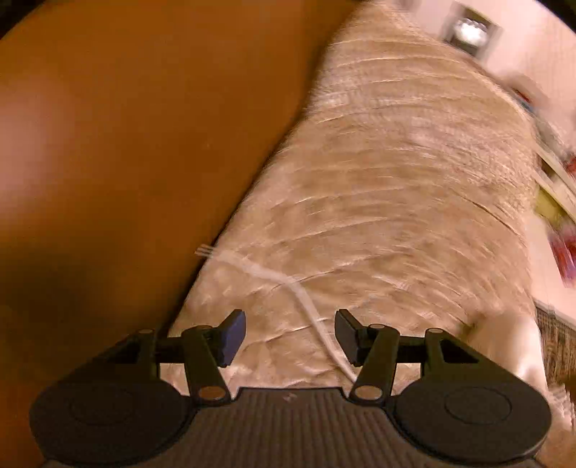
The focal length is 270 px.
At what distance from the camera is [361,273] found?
25.4 cm

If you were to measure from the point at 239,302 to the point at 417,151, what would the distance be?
38.1 cm

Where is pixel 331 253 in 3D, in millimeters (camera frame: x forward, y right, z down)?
(263, 42, 3)

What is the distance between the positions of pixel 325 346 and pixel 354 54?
44.7 cm

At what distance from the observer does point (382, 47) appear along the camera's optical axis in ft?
1.15

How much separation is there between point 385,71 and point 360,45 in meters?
0.07

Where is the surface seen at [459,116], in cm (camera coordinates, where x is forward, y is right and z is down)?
(36.5, 30.6, -24.1)

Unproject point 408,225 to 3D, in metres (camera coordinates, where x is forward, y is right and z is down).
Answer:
(0.299, 0.143, -0.029)

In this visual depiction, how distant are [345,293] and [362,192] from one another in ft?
0.47

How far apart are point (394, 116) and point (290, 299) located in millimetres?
359

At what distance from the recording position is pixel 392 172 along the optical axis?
354 mm

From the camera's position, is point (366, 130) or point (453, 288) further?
point (366, 130)

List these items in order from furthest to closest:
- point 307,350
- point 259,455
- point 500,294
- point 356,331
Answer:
point 500,294 > point 307,350 > point 356,331 > point 259,455

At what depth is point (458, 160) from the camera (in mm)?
395

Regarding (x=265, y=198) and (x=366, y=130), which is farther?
(x=366, y=130)

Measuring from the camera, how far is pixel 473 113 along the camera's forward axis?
14.15 inches

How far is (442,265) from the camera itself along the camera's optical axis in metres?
0.27

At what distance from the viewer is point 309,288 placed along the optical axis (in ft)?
0.78

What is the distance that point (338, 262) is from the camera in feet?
0.84

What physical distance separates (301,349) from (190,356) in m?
0.15

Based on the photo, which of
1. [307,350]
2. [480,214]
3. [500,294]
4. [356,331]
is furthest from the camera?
[480,214]

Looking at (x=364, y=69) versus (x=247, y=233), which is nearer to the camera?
(x=247, y=233)

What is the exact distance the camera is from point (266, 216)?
277 mm
